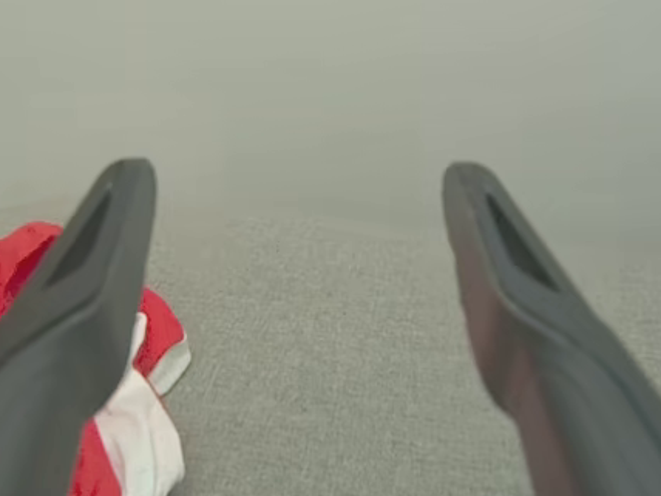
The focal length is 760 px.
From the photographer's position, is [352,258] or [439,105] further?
[439,105]

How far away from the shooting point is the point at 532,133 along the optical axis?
2.291 ft

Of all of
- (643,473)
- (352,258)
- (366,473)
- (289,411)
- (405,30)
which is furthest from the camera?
(405,30)

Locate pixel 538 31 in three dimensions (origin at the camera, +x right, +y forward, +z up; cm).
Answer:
(18.5, 65.0, 19.0)

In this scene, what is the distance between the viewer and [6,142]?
0.82 meters

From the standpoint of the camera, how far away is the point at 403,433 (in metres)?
0.30

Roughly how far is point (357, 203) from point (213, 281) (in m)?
0.39

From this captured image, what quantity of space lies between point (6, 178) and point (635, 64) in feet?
2.20

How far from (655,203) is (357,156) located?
283 millimetres

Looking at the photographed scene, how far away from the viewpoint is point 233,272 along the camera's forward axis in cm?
40.7

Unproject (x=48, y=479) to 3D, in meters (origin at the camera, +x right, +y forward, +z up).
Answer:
(-0.026, 0.073, -0.021)

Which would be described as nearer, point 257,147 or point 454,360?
point 454,360

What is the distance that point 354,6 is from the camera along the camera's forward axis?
2.199ft

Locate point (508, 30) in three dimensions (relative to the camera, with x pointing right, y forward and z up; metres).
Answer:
(0.160, 0.653, 0.193)

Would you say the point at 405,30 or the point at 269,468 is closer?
the point at 269,468

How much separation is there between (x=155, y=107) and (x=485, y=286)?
71.9 centimetres

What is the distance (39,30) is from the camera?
0.75 metres

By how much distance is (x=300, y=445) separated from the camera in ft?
0.97

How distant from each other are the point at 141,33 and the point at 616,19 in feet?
1.46

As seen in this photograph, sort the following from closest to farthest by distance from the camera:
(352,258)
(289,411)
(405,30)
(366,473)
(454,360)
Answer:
(366,473) < (289,411) < (454,360) < (352,258) < (405,30)

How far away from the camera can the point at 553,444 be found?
74 mm

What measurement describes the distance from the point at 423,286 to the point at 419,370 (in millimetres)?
72

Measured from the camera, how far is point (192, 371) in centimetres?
33.2
